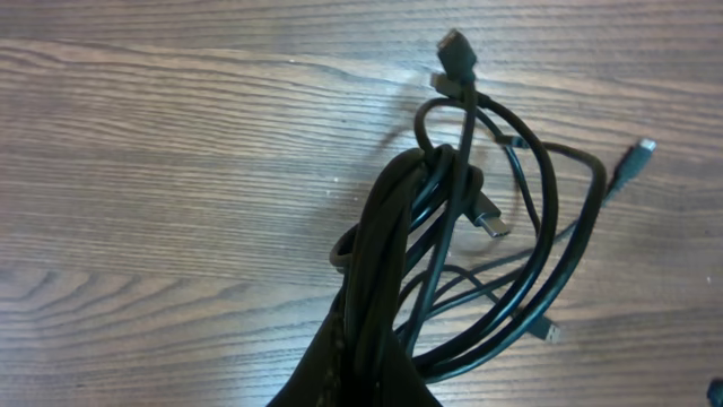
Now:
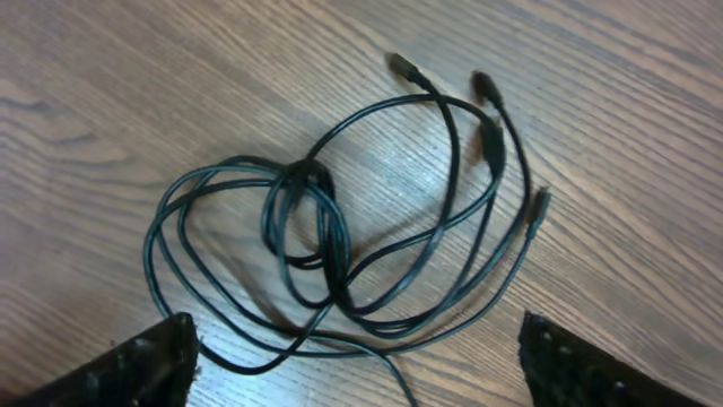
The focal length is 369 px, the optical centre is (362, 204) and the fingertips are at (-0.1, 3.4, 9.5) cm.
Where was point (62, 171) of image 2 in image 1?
[45, 316]
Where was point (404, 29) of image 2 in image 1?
[257, 31]
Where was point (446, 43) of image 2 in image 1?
[301, 21]
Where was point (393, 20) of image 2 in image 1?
[243, 29]
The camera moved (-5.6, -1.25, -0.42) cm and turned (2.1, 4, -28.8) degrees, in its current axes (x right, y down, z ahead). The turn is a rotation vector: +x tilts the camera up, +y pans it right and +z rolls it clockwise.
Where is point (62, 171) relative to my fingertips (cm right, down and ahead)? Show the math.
In image 1: (45, 316)
Lens distortion: small
Corrected for the turn = (45, 316) rotated by (-2.1, -4, 28.8) degrees = (-23, 152)
Shift in x = -23 − 62 = -85 px
Pixels from centre = -23 − 362 = -385 px
Depth = (focal length × move right − pixels from centre × move ahead) ÷ shift = (369 × (-5.6) − (-385) × (-0.42)) ÷ (-85) = (-2066.4 − 161.7) ÷ (-85) = -2228.1 ÷ (-85) = 26.2 cm
Right of the camera ≈ -21.6 cm
Down from the camera ≈ -2.4 cm
Offset = (right, down, depth) − fingertips = (-21.6, -2.4, 26.2) − (-0.1, 3.4, 9.5) = (-21.5, -5.8, 16.7) cm
Is that point where the fingertips would close? no
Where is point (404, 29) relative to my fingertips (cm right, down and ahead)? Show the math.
In image 1: (257, 31)
Lens distortion: small
Corrected for the turn = (257, 31) rotated by (-2.1, -4, 28.8) degrees = (325, 9)
Shift in x = 325 − 404 = -79 px
Pixels from centre = 325 − 362 = -37 px
Depth = (focal length × move right − pixels from centre × move ahead) ÷ shift = (369 × (-5.6) − (-37) × (-0.42)) ÷ (-79) = (-2066.4 − 15.54) ÷ (-79) = -2081.94 ÷ (-79) = 26.4 cm
Right of the camera = (x − centre x) × depth ÷ focal length = (404 − 362) × 26.4 ÷ 369 = 3.0 cm
Down from the camera = (y − centre y) × depth ÷ focal length = (29 − 204) × 26.4 ÷ 369 = -12.5 cm
Offset = (right, down, depth) − fingertips = (3.0, -12.5, 26.4) − (-0.1, 3.4, 9.5) = (3.1, -15.9, 16.9) cm
Is that point where the fingertips would close? no
